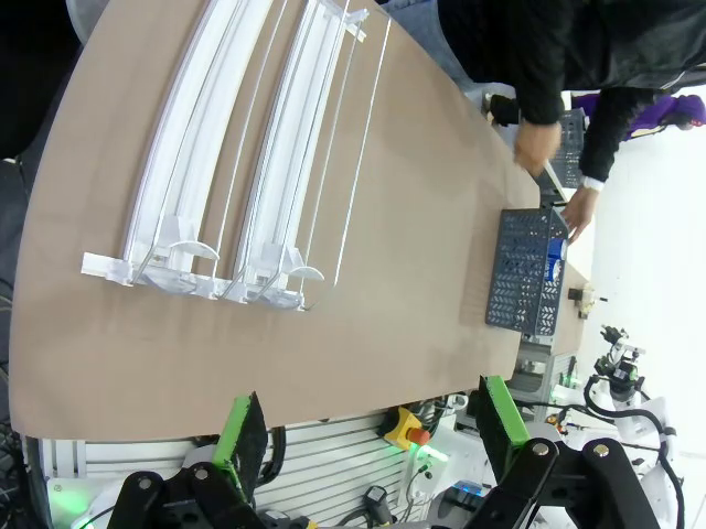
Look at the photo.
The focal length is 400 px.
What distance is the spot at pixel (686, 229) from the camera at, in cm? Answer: 289.1 centimeters.
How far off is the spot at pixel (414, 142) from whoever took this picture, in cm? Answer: 59.8 centimeters.
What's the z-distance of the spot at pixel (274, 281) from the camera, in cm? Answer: 41.6 centimeters.
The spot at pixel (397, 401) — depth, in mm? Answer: 651 millimeters.
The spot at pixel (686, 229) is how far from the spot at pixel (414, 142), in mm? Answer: 3815 millimeters.
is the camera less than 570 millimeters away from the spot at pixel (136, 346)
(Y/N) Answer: Y.
